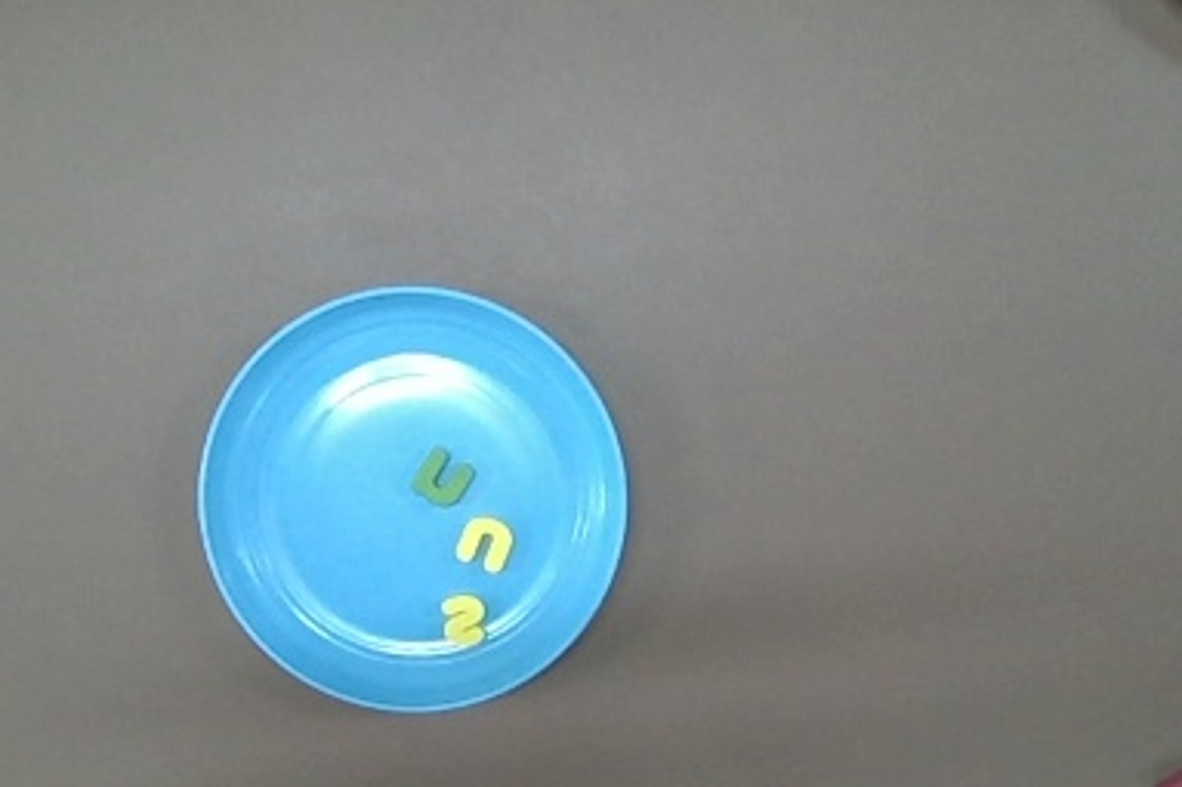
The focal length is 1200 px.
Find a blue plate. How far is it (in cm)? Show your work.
Pixel: (412, 501)
Opposite edges: (413, 288), (413, 711)
Size in the image = 711 - 288 = 423 px
Actual size: about 19.7 cm
Distance from the camera = focal length * actual size / size in the image = 1200 * 19.7 / 423 = 55.9 cm
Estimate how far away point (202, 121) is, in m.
0.562
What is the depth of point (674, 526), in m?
0.579
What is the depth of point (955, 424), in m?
0.575
